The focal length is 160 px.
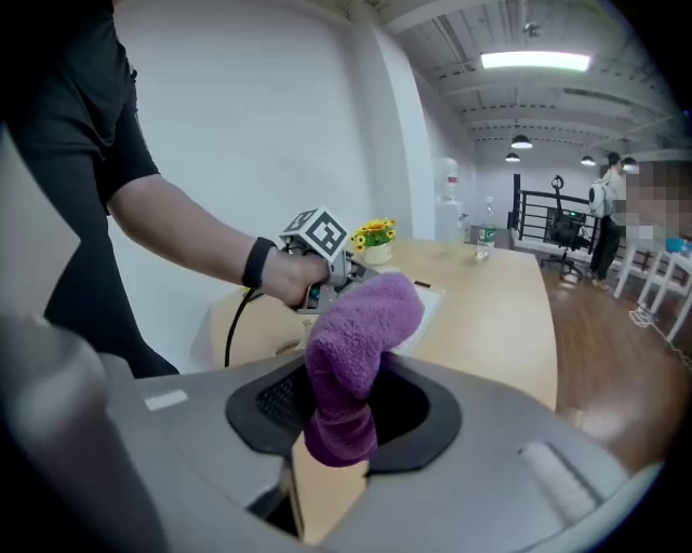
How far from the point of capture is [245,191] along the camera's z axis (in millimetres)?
638

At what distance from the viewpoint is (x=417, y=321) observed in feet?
0.318

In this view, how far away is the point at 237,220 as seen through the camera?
0.640 m

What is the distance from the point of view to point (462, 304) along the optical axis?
36.0 cm

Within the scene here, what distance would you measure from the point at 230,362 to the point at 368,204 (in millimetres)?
1217

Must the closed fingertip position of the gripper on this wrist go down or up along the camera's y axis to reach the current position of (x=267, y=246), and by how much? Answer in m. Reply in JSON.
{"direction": "up", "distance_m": 0.091}

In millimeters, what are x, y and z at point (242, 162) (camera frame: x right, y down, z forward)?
(-480, -510, 590)

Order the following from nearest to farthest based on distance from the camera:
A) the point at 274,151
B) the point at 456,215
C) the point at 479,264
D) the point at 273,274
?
the point at 273,274
the point at 479,264
the point at 274,151
the point at 456,215

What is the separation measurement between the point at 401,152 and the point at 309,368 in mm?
1338

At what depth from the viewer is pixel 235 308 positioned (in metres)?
0.540

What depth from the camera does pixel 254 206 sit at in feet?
2.229

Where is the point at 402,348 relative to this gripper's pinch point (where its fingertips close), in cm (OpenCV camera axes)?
(10.2, 7.6, 15.1)

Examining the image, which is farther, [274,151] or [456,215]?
[456,215]

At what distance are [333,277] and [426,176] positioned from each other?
1.504 meters

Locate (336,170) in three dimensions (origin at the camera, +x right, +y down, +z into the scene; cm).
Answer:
(-6.6, -65.6, 93.5)

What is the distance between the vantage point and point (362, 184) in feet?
3.622

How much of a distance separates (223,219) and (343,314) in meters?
0.790

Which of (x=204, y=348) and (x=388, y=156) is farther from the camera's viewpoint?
(x=388, y=156)

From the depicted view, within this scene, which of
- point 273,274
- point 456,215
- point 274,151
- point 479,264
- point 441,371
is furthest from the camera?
point 456,215

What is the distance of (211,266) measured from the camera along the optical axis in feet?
0.630

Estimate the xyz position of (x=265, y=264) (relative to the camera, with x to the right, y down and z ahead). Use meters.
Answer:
(-0.114, -0.013, 0.213)

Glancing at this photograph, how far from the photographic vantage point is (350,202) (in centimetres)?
106.4

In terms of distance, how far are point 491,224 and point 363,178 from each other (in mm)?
911

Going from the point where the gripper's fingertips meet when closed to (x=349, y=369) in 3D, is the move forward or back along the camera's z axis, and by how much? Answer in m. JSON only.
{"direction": "back", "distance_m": 0.032}

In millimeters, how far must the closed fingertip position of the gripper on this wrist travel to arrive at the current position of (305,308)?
141

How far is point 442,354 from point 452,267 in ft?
1.223

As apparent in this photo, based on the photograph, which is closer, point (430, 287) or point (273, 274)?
point (273, 274)
